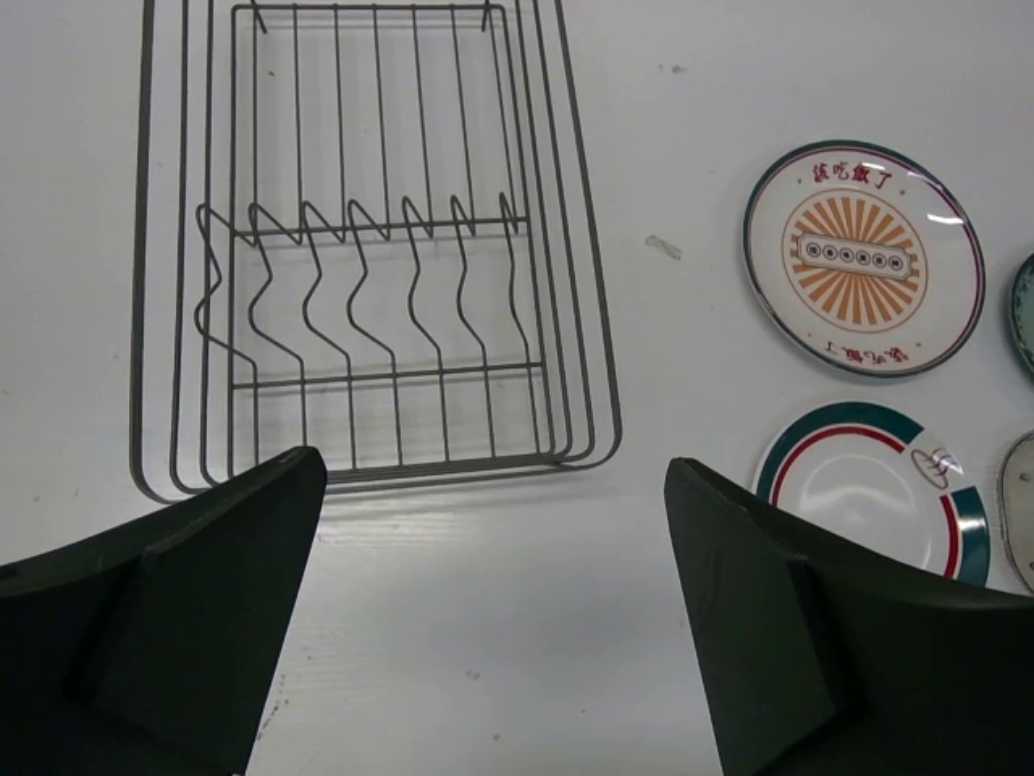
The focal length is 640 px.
[request] How wide must the gripper open to fit around the plate at (863, 254)?
A. 206 millimeters B. 408 millimeters
[reply] A
[request] Say the depth of the dish rack.
A. 285 millimeters B. 111 millimeters C. 458 millimeters D. 178 millimeters
[reply] C
